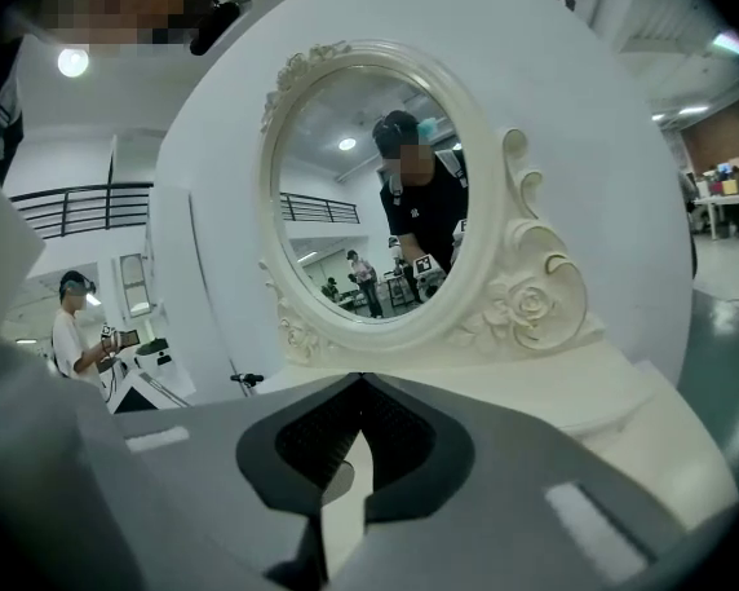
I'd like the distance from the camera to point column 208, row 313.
roughly 89.1 cm
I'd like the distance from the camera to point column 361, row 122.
roughly 29.7 cm
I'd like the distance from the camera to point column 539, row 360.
roughly 23.3 cm
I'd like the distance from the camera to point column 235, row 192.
roughly 56.1 cm
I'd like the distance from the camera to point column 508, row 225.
roughly 21.2 cm
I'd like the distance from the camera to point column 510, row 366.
roughly 25.2 cm
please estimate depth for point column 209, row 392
roughly 80.9 cm
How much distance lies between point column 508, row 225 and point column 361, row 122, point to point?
roughly 32.6 cm
